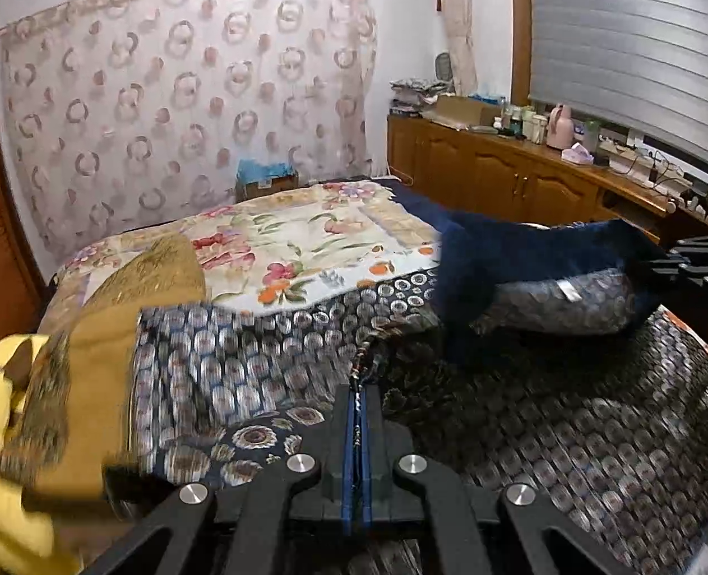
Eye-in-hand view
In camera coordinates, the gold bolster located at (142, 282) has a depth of 287mm.
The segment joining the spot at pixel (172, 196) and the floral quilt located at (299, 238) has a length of 1112mm.
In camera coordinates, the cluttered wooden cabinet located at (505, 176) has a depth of 1426mm.
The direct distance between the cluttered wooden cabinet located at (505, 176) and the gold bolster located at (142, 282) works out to 1539mm.
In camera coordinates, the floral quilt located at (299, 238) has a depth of 1044mm.
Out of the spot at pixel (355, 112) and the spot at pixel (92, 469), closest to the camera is the spot at pixel (92, 469).
